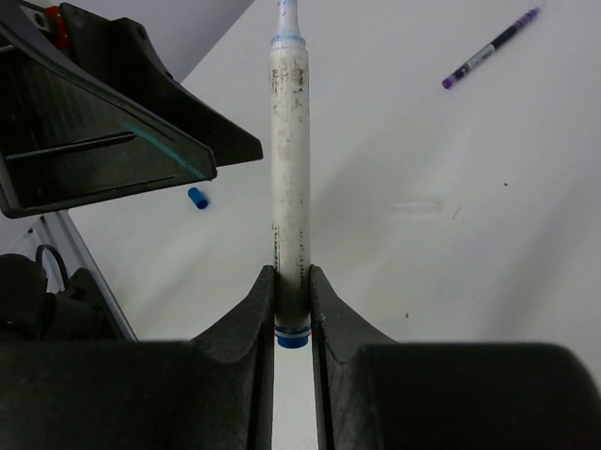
[INFO] depth to the surface at column 591, row 340: 23.5 centimetres
[INFO] more distant of the surface at column 170, row 331 / the surface at column 274, row 141: The surface at column 170, row 331
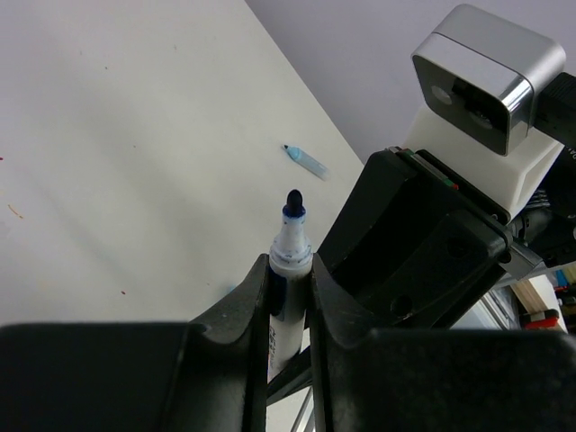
[INFO] depth to the surface at column 130, row 150: 35.0 centimetres
[INFO] more distant of the surface at column 533, row 197 / the surface at column 307, row 411: The surface at column 307, row 411
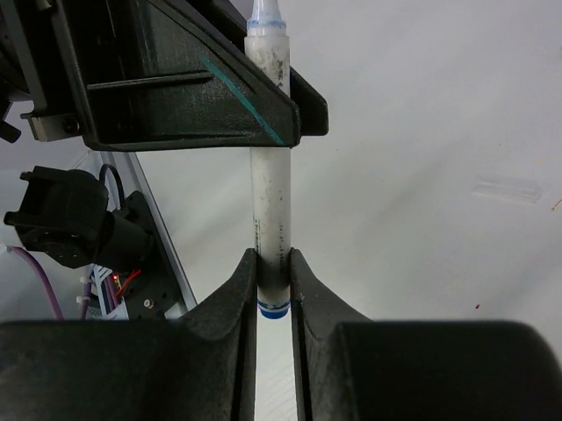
[INFO] depth to the surface at column 402, row 115: 35.0 centimetres
[INFO] more distant of the surface at column 559, row 303 / the surface at column 366, row 74: The surface at column 366, row 74
